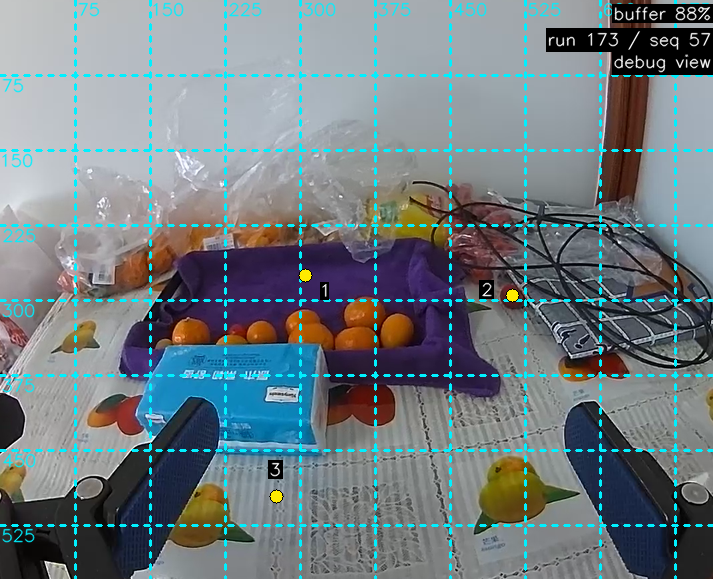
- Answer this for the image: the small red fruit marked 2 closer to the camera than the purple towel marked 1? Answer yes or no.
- Yes
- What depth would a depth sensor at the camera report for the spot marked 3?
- 0.289 metres
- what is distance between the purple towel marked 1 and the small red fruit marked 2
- 0.262 metres
